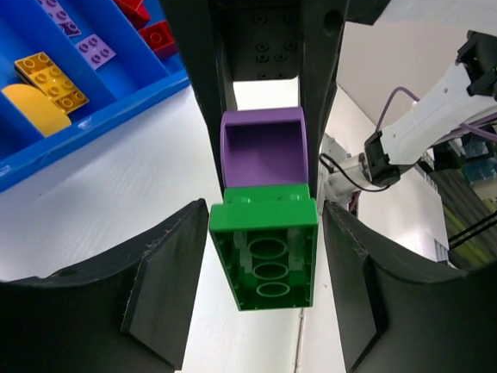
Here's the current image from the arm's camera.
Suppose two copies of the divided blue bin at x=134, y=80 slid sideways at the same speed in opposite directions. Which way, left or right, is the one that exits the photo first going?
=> left
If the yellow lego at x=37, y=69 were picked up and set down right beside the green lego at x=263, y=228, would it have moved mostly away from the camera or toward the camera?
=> toward the camera
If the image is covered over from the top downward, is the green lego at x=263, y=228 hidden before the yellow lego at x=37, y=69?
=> no
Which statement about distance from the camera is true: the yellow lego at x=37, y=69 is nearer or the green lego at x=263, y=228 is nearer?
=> the green lego is nearer
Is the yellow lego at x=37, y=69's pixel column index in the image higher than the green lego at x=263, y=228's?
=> no
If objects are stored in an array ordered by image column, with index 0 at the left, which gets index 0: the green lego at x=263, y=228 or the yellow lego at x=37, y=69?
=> the yellow lego
